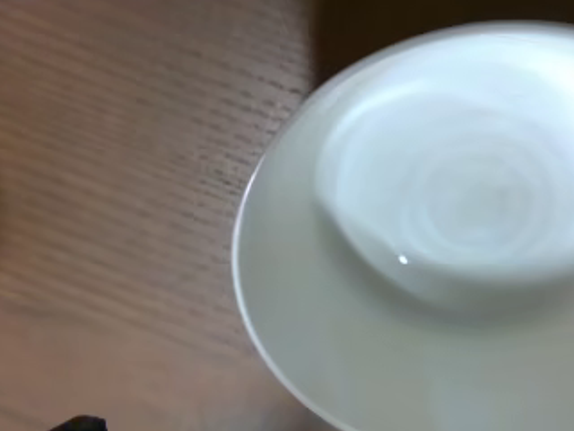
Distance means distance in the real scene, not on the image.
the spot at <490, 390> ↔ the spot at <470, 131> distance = 7.9 centimetres
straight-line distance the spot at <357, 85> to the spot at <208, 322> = 10.5 centimetres
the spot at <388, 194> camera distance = 17.1 centimetres
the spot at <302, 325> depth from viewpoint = 16.3 centimetres
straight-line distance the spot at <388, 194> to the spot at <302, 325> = 4.6 centimetres
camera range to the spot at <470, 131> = 15.6 centimetres
